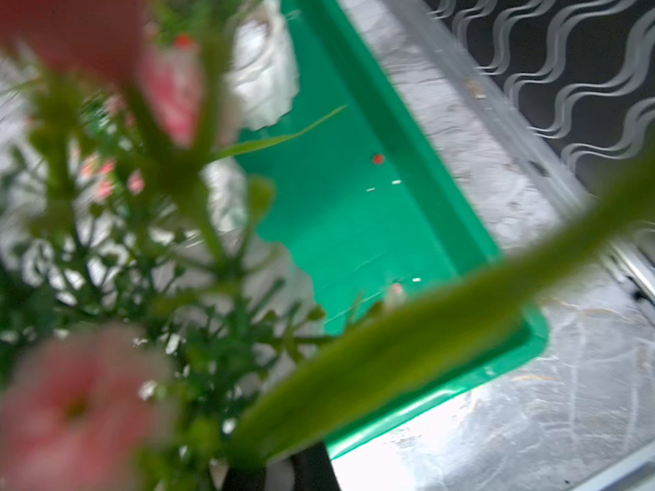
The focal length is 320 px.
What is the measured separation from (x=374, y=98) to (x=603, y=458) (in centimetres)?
32.4

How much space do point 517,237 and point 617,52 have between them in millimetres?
135

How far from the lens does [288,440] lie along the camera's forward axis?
6.6cm

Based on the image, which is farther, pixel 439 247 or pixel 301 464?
pixel 439 247

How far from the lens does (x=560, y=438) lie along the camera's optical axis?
289mm

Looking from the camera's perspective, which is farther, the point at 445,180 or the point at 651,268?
the point at 651,268

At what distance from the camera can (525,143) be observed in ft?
1.05

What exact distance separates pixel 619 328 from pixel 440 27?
0.30m

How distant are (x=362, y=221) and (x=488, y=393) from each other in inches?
6.90

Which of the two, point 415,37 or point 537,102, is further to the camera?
point 415,37

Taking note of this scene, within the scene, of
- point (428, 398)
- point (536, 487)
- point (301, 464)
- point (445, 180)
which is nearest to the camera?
point (301, 464)

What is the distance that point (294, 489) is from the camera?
2.73 inches

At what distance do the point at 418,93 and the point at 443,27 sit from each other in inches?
2.67

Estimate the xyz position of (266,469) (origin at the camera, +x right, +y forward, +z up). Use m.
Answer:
(-0.013, 0.066, -0.044)

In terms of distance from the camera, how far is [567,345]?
11.85 inches

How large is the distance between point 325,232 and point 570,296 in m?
0.21

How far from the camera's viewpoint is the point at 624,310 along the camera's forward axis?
0.30m

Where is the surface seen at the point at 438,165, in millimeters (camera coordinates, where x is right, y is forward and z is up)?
(81, 255, 56)

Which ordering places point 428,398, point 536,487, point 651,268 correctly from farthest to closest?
1. point 651,268
2. point 536,487
3. point 428,398

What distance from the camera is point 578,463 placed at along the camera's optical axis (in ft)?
0.94

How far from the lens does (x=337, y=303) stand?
0.30 meters

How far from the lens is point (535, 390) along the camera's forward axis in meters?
0.30

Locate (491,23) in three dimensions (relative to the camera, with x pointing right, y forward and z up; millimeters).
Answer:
(136, 294, 176)
